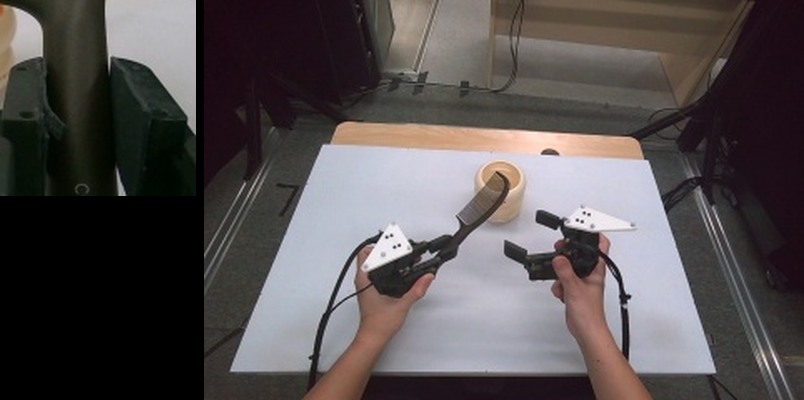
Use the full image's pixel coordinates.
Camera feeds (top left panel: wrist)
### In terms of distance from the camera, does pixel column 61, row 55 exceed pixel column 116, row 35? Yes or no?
No

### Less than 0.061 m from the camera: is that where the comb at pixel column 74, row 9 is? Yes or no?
No

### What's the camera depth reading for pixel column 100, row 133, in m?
About 0.091 m

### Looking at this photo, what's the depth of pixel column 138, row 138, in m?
About 0.081 m

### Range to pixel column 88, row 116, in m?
About 0.092 m

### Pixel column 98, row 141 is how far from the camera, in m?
About 0.090 m

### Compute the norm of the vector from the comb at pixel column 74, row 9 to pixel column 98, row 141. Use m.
About 0.035 m

